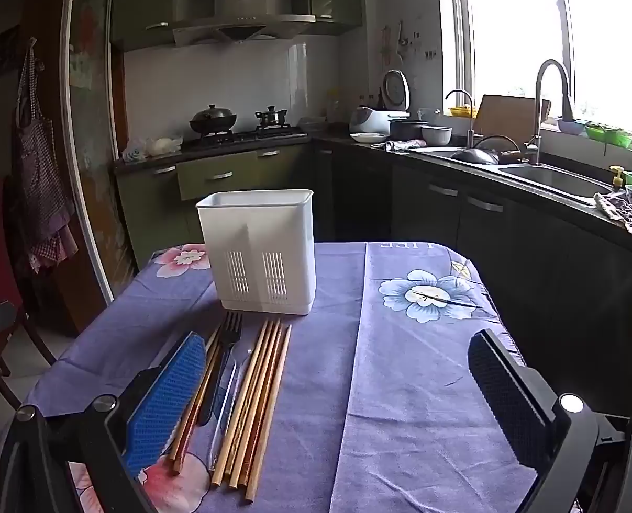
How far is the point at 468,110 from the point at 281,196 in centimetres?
146.8

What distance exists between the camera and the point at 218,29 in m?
1.65

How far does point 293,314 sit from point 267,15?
78.95 inches

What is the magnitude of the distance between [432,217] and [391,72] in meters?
1.09

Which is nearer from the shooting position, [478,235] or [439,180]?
[478,235]

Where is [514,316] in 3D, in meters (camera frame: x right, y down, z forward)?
(0.562, 0.174, 0.780)

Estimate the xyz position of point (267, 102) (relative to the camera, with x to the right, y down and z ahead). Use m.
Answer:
(-0.384, -1.190, 2.277)

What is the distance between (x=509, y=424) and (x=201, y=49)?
259.8 centimetres

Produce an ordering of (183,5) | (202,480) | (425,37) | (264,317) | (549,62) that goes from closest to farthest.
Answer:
(202,480) → (264,317) → (549,62) → (425,37) → (183,5)

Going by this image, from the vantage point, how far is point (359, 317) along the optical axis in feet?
1.37

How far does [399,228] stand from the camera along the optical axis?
1298 millimetres

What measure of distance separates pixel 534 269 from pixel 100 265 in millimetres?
1658

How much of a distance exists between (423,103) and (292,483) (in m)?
1.96

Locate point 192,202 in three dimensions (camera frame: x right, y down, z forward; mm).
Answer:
(-757, -324, 1852)

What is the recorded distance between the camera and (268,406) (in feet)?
0.96

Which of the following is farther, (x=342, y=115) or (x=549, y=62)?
(x=342, y=115)

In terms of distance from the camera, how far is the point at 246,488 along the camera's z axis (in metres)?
0.21

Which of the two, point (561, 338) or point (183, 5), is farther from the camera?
point (183, 5)

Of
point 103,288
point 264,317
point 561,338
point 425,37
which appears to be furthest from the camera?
point 425,37

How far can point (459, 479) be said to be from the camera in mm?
198

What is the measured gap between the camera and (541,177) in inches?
37.86

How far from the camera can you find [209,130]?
75.02 inches

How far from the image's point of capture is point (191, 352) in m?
0.10
